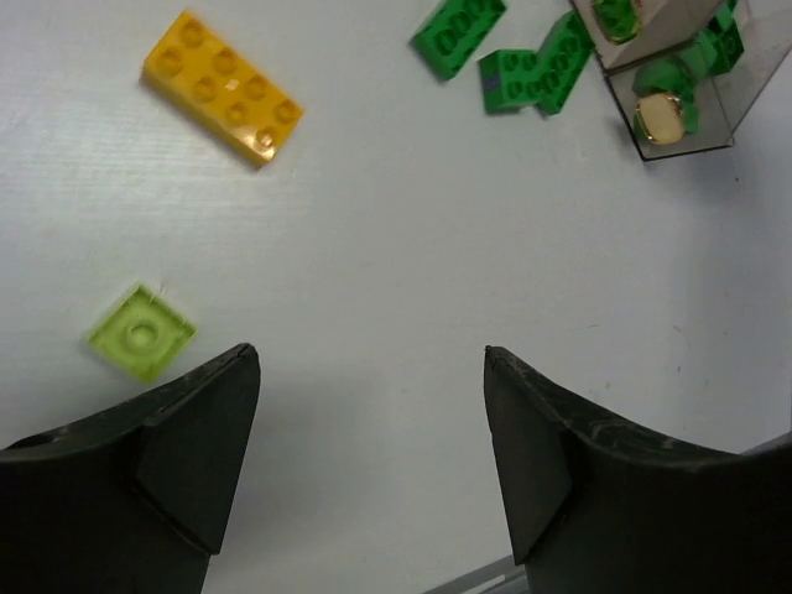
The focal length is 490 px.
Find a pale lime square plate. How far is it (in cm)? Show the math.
Pixel: (141, 332)
Edge pixels: (115, 364), (169, 304)
Span in the image = sqrt((169 - 115)**2 + (364 - 304)**2) = 81 px
Physical span ~ 3.2 cm
Depth = focal length * physical span / span in the image = 490 * 3.2 / 81 = 19.4 cm
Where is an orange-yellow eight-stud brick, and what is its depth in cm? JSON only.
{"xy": [223, 87], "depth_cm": 21.0}
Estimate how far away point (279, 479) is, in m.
0.255
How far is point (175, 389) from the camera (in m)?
0.104
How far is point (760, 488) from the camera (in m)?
0.043
